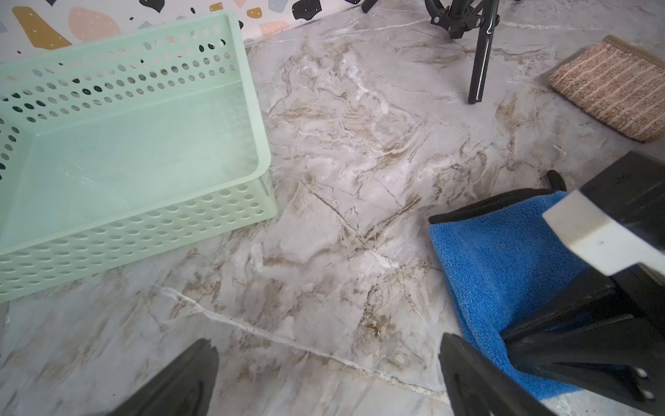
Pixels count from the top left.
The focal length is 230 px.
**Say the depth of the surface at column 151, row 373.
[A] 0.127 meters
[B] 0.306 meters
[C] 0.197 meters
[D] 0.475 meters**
C

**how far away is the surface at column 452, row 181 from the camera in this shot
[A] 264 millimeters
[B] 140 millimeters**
A

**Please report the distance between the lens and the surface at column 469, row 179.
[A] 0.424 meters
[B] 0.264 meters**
B

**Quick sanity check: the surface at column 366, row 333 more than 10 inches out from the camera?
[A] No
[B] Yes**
A

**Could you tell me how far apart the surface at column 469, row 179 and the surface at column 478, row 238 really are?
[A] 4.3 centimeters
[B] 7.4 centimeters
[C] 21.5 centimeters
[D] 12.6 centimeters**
B

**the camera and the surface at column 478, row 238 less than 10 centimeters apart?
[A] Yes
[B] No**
B

